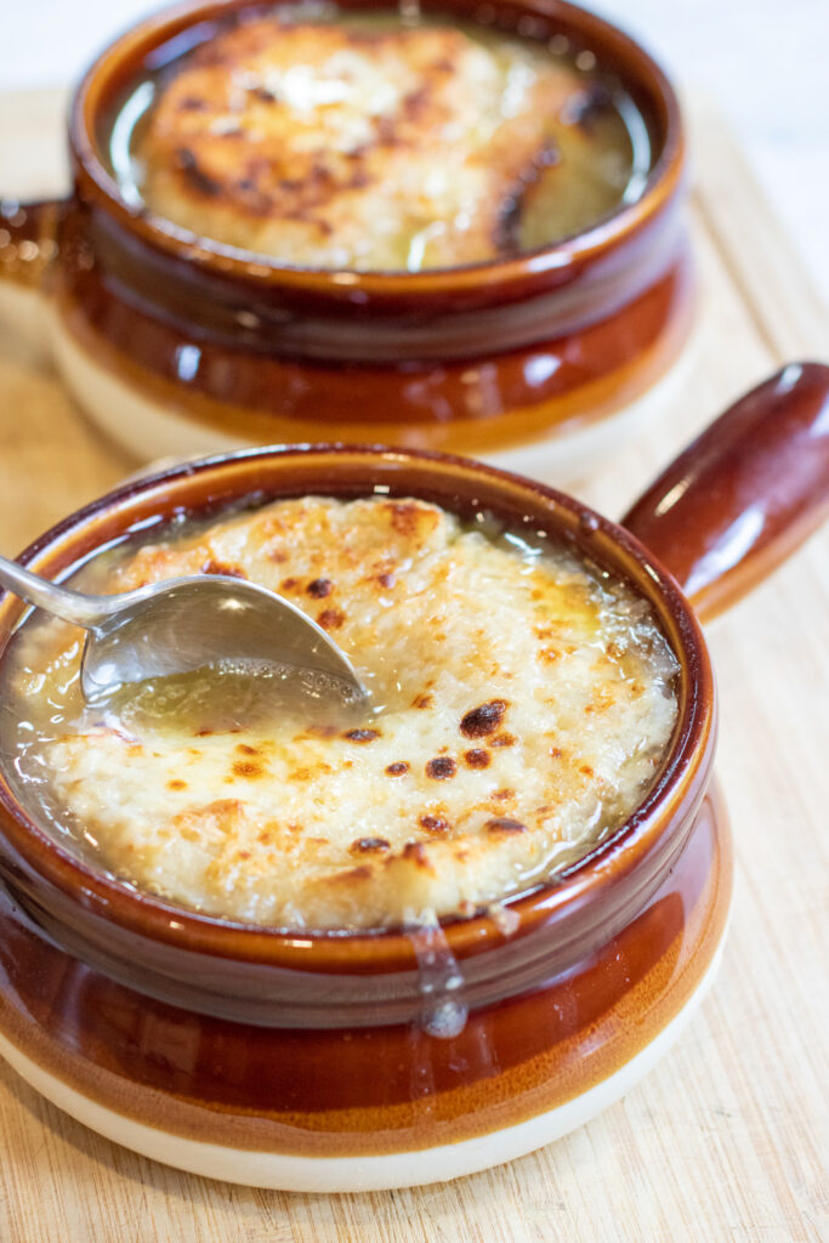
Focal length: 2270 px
### If I'm looking through this camera, how far away is the golden brown crust at [407, 766], in centimeters? Reply in plain English.
Depth: 36.4cm.

### Check whether the distance from the camera to the point at [350, 223] exceeds 80cm.
No

### i need the depth for the point at [285, 176]
(in centimeters) Reply in plain English.
About 51.6cm from the camera.

### How far away does the point at [490, 185] sit from the point where this was shot, in centimeters? Reply in plain English.
Around 53.0cm.

### the point at [196, 264] further than 20cm from cam
Yes

